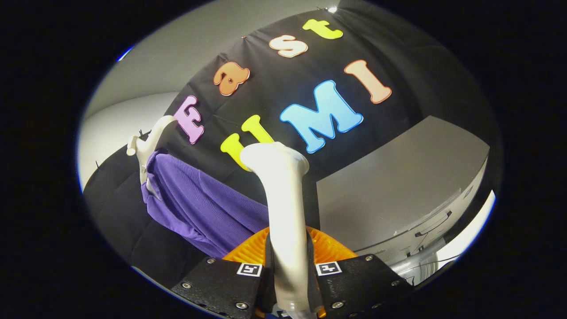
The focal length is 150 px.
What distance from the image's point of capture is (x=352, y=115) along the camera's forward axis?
26.67 inches

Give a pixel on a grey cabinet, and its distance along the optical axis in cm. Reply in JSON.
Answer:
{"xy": [398, 190], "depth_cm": 28.1}

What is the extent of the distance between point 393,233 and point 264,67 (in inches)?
37.84

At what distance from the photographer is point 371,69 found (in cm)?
52.6

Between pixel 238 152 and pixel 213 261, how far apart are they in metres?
0.842

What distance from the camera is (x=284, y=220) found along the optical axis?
11.1 centimetres

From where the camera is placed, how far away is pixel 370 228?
0.253 m

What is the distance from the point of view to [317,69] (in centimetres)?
59.9

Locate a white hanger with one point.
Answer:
(149,144)

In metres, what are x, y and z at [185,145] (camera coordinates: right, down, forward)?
(-0.753, -0.169, 0.861)

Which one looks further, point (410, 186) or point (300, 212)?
point (410, 186)

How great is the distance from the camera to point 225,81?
0.685 meters

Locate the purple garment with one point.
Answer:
(199, 208)

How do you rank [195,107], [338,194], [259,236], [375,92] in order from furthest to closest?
1. [195,107]
2. [375,92]
3. [338,194]
4. [259,236]

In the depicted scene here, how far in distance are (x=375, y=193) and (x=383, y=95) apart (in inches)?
26.04

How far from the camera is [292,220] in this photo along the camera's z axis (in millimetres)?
111

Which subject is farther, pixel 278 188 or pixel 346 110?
pixel 346 110

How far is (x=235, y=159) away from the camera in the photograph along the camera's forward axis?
2.834ft

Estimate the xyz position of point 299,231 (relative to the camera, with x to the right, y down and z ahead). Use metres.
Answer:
(0.009, 0.062, 0.107)

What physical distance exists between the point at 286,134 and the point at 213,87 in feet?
1.969

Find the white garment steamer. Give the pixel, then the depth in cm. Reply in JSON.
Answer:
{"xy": [283, 212], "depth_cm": 11.4}
